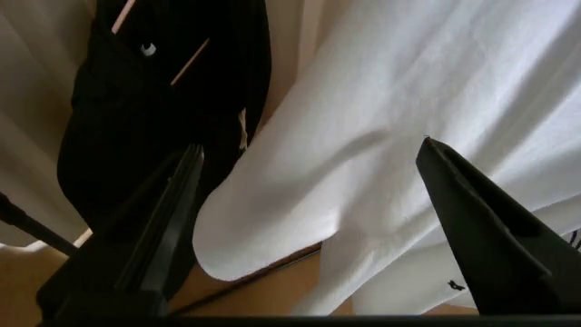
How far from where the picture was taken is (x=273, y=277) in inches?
45.14

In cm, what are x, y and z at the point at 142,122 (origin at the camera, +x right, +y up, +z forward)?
(-15.2, 4.4, 31.1)

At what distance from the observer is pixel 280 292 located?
3.629 ft

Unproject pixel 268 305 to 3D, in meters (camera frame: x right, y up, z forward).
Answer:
(-0.071, -0.528, 1.101)

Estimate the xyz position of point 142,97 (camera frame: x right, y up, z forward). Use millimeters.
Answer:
(-148, 68, 301)

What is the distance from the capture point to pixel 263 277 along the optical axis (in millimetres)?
1138

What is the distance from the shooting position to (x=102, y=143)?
0.972ft

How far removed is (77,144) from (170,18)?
0.601 ft

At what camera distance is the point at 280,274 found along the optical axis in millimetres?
1142

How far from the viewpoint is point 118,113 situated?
0.295 m

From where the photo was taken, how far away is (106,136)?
11.64 inches

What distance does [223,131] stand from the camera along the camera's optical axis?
425mm

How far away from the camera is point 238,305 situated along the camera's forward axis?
1.095 m
